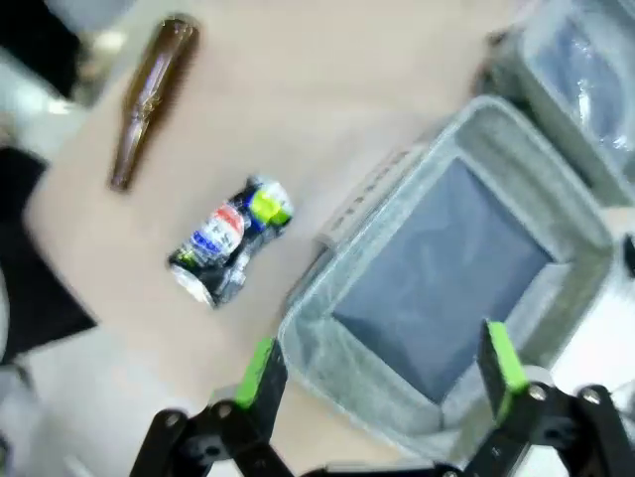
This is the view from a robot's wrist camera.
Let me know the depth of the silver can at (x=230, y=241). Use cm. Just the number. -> 31.5
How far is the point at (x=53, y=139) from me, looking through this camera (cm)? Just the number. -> 120.2
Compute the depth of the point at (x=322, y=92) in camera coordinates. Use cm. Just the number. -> 35.9
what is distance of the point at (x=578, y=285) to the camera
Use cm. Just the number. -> 31.3
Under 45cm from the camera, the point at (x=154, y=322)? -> yes
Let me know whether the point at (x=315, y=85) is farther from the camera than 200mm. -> yes
